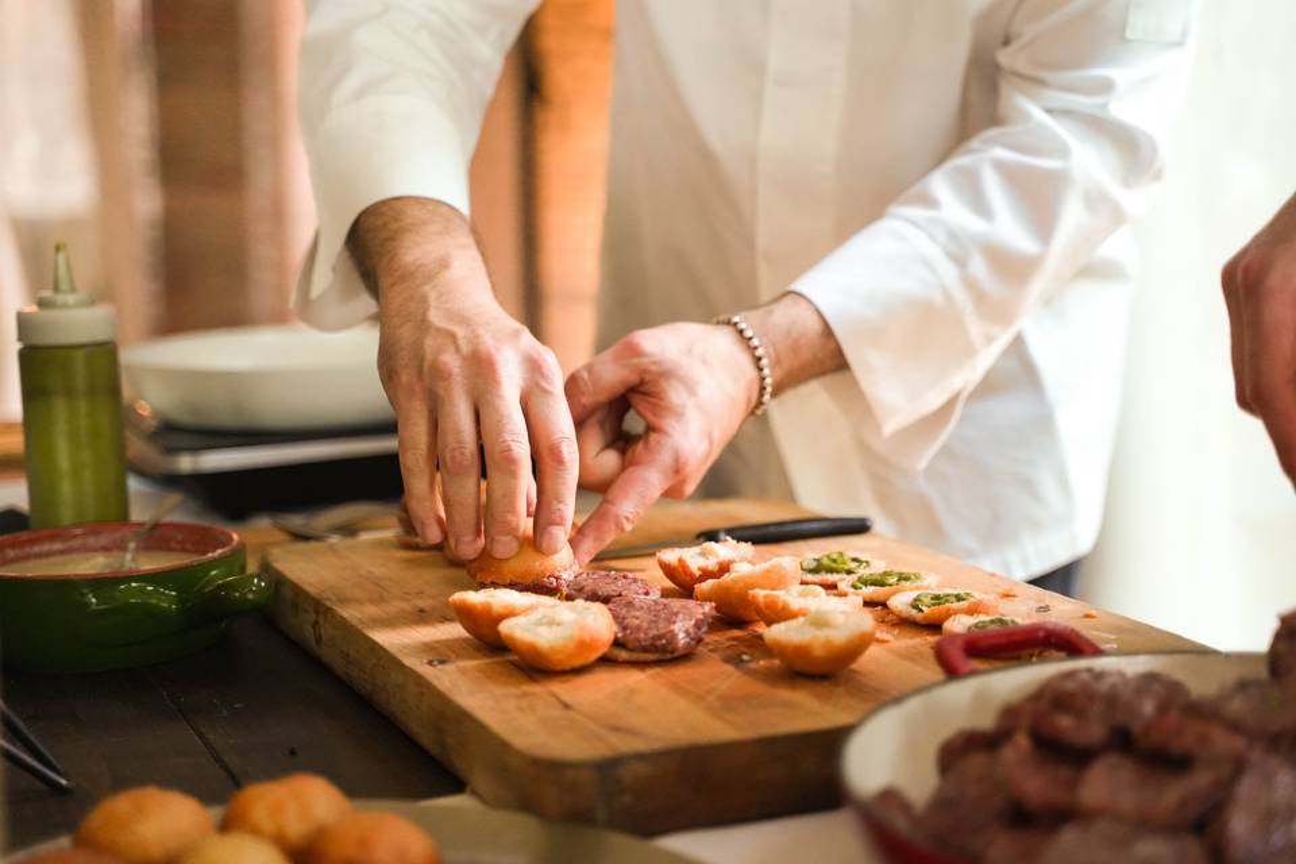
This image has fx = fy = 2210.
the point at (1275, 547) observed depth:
1.8 meters.
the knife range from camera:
1.4 meters.
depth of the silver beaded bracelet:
1.4 meters.
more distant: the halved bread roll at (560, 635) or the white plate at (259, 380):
The white plate.
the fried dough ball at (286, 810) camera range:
0.9 meters.
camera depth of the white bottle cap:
1.3 meters.
